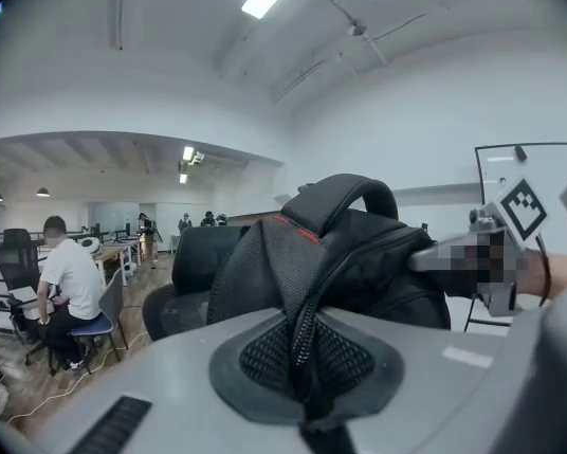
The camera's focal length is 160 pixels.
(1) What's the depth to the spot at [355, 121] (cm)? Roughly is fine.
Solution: About 162 centimetres
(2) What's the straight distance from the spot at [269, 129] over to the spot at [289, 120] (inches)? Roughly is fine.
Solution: About 20 inches
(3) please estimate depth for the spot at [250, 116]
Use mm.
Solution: About 2047 millimetres
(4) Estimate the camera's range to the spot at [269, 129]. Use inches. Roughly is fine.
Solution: About 88 inches
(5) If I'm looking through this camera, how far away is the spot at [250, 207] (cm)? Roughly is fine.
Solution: About 371 centimetres
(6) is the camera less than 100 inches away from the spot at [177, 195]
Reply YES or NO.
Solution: NO
